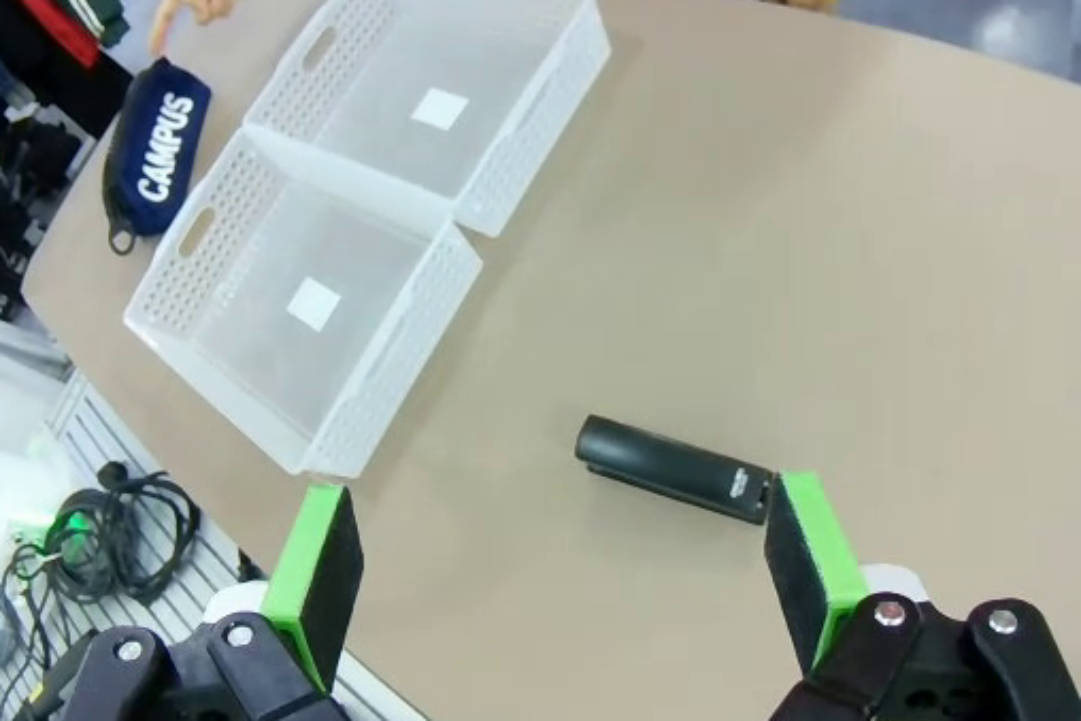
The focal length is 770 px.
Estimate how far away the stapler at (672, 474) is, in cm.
43.8
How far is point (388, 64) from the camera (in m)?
0.740
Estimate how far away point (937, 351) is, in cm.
43.2
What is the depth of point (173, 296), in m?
0.666
